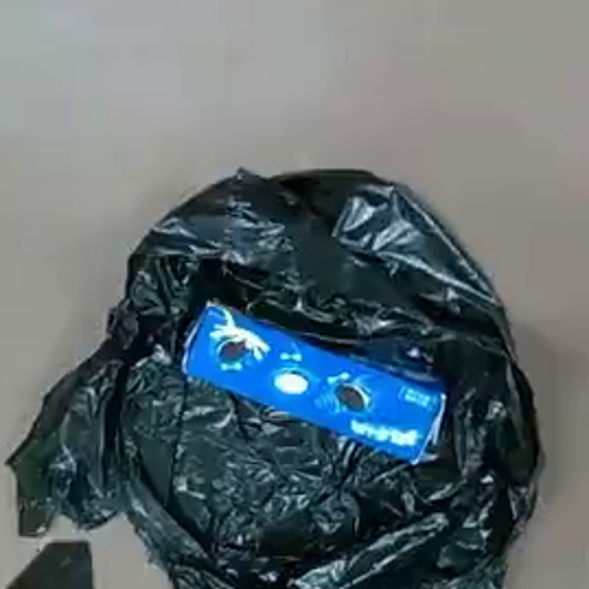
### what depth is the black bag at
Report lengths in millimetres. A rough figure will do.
652

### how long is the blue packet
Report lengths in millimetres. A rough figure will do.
179

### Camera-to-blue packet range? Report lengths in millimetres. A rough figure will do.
580

